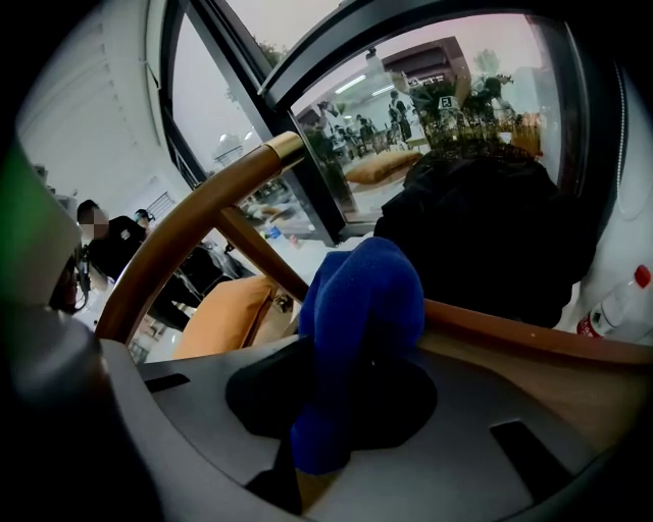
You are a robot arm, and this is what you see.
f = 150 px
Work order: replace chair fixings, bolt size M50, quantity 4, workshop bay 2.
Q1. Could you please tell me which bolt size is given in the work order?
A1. M50

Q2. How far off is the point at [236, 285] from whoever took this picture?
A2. 0.495 m

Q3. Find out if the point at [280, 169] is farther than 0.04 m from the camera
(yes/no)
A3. yes

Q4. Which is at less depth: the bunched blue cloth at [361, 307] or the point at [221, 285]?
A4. the bunched blue cloth at [361, 307]

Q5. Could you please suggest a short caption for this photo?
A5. Blue cloth held near a chair by a window

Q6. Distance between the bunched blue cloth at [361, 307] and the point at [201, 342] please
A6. 0.531 m

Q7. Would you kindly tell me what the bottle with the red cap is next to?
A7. The bottle is next to the wooden chair, near the black fabric item.

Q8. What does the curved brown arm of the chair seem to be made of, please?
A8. Wood, by the look of it

